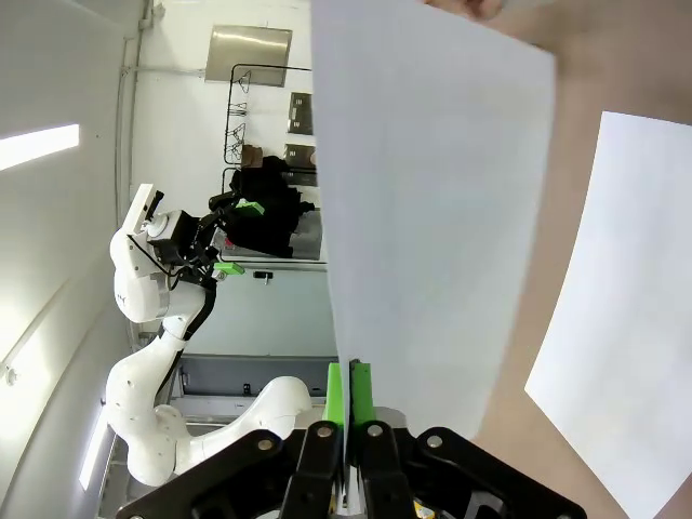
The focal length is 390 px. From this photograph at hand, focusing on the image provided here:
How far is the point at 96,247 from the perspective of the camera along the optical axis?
3091mm

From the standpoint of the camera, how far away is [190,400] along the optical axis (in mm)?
4352

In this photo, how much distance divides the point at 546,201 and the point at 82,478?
11.402ft

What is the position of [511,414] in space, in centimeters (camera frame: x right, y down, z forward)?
(18.8, 16.5, 39.8)

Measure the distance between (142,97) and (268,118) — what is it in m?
1.396

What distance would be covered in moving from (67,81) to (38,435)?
2641mm

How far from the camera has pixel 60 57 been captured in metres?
2.041

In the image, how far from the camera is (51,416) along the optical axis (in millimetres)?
2122

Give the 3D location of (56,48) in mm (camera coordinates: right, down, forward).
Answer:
(-2145, -1642, 1953)

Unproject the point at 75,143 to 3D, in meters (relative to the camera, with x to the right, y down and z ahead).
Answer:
(-2.227, -1.039, 2.536)

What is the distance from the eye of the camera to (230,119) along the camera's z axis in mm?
3644

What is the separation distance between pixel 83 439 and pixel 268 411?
296.5cm

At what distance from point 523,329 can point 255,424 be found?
581 millimetres

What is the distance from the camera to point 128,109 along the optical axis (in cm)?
334.3

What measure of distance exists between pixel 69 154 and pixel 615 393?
136.18 inches

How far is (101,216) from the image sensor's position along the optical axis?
3150 mm

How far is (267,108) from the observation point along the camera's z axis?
12.039 feet

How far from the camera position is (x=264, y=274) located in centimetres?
424.8

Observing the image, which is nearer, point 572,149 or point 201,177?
point 572,149

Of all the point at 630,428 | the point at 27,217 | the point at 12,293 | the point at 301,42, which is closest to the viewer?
the point at 630,428

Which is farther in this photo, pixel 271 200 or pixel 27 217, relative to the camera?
pixel 271 200

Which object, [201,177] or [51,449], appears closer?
[51,449]

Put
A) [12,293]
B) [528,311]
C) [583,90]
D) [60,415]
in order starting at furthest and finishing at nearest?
[60,415] > [12,293] > [528,311] > [583,90]
